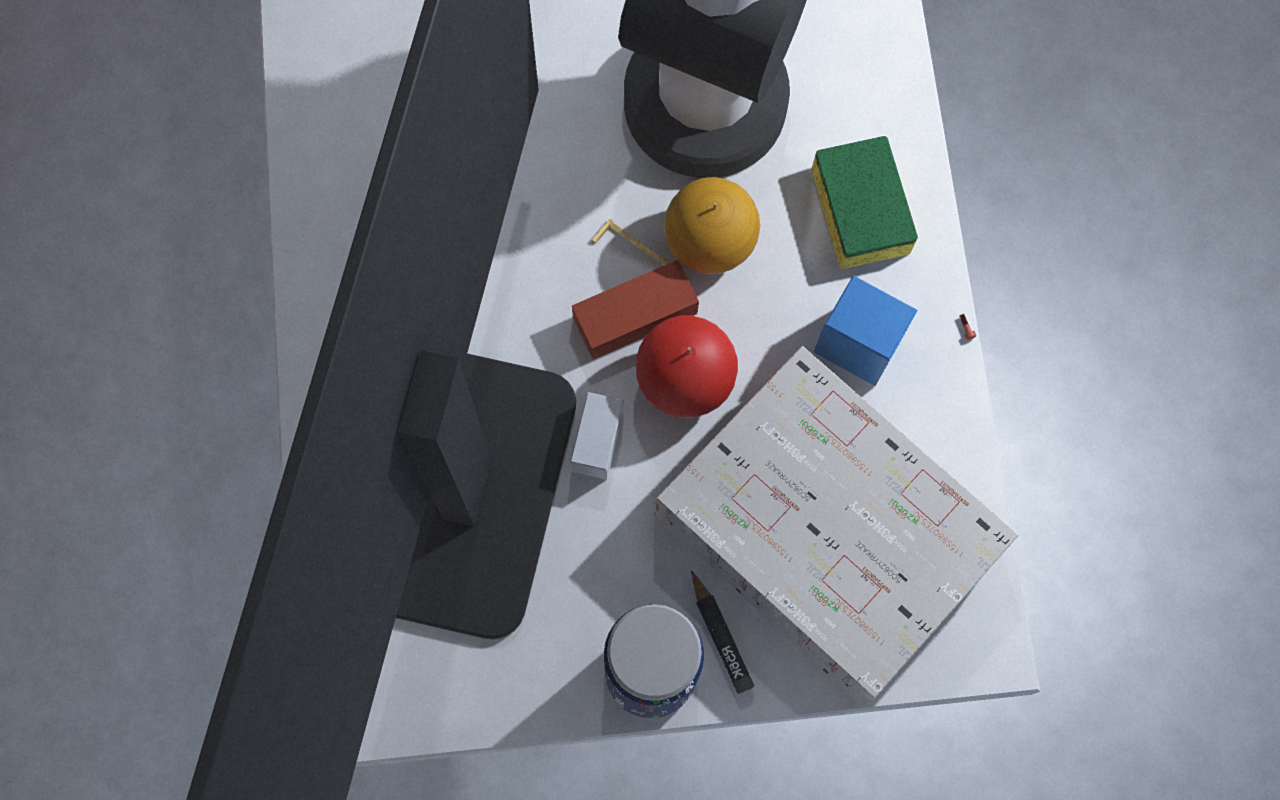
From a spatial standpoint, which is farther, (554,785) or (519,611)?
(554,785)

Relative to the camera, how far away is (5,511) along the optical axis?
2173mm

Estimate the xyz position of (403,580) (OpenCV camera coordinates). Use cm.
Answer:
(-16.9, 12.9, 114.3)

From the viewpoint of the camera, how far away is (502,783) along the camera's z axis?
2.082 meters

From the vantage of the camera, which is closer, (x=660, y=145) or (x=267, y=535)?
(x=267, y=535)

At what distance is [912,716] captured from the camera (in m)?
2.112

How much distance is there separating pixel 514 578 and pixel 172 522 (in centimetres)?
107.4

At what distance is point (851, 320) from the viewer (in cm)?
123.9

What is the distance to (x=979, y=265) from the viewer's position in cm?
228.8

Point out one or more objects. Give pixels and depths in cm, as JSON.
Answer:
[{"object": "jar", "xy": [652, 660], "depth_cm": 110.4}, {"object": "marker", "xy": [722, 637], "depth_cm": 122.7}]

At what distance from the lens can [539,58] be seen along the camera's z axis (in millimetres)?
1377

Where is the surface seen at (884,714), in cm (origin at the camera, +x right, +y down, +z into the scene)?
(32.4, 41.6, 211.2)

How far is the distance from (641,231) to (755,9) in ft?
0.797

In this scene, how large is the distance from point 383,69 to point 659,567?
1.614 ft

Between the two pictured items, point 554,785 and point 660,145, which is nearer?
point 660,145

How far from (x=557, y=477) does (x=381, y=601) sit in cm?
23.2

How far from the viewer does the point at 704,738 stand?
2.101 metres

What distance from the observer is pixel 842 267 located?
132.2cm
